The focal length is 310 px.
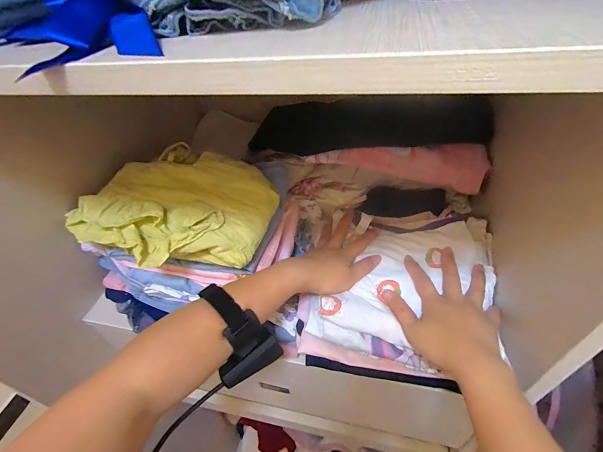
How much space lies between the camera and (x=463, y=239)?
423 mm

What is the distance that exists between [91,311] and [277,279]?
0.347 meters

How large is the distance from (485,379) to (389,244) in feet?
0.690

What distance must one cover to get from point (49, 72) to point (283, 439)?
1.170 m

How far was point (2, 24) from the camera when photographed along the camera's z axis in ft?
0.799

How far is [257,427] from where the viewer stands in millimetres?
1072

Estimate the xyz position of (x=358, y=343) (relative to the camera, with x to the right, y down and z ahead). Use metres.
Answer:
(0.066, 0.137, 0.360)

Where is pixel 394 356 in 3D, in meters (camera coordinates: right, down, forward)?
(0.108, 0.151, 0.360)

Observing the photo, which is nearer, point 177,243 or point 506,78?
point 506,78

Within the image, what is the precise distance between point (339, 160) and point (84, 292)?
445 mm

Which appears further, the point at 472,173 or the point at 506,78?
the point at 472,173

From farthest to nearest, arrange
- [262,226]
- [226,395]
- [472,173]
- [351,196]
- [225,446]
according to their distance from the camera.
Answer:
[225,446], [226,395], [351,196], [472,173], [262,226]

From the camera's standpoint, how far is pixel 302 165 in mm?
498

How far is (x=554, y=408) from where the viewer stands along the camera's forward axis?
45.3cm

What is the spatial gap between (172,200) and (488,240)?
1.430 feet

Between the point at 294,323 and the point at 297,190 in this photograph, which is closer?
the point at 294,323

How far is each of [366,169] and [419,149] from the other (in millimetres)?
84

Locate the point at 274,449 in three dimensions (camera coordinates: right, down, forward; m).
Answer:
(-0.088, 0.739, 1.021)

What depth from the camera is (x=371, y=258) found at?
42.4 centimetres

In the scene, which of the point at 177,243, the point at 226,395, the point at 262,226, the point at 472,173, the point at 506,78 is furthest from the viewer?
the point at 226,395

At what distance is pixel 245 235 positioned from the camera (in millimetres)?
365

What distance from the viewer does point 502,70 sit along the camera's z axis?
13.1 cm

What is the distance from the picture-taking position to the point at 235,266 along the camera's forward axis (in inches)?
14.03
